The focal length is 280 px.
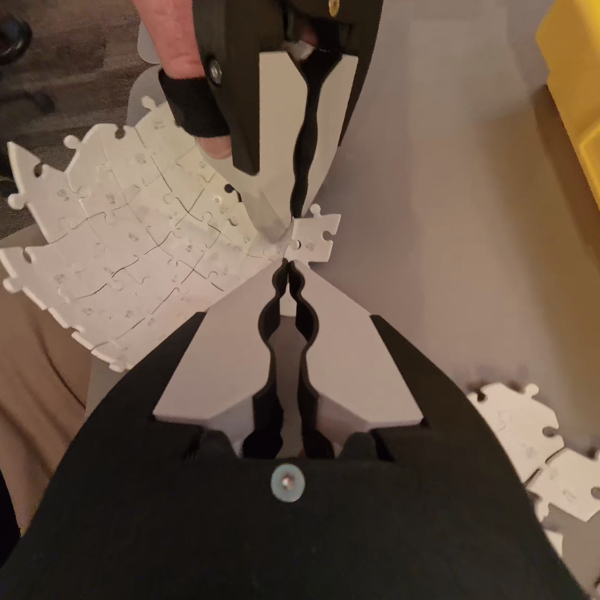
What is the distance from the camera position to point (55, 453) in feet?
0.696

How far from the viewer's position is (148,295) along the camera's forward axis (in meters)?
0.156

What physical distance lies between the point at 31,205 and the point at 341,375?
155 mm

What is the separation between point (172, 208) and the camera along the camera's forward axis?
16.2 cm

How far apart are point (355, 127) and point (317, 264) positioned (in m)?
0.096

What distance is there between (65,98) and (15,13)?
2.119ft

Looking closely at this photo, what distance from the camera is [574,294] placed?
6.05 inches

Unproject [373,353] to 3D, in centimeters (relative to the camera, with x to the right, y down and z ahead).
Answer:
(2.1, 1.5, 8.3)

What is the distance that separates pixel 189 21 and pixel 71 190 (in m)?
0.096

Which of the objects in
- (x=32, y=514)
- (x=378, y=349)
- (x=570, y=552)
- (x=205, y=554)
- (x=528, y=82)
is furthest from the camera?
(x=32, y=514)

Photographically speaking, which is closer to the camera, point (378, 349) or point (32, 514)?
point (378, 349)

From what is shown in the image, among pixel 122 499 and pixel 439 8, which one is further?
pixel 439 8

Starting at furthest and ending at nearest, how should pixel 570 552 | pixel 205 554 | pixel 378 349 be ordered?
pixel 570 552
pixel 378 349
pixel 205 554

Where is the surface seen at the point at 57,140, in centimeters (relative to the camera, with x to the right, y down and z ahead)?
(-100.6, -66.2, 109.5)

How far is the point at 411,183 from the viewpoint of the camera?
17.4 cm

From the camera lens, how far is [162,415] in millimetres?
64

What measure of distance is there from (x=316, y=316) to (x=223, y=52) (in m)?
0.086

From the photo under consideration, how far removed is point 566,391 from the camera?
0.149m

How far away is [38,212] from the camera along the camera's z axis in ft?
0.407

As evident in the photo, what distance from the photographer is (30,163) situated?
0.388 feet

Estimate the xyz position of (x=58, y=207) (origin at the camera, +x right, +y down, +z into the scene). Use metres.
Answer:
(-0.117, -0.045, 0.129)

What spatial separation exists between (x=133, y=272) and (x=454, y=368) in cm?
18.3

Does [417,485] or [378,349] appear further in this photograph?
[378,349]
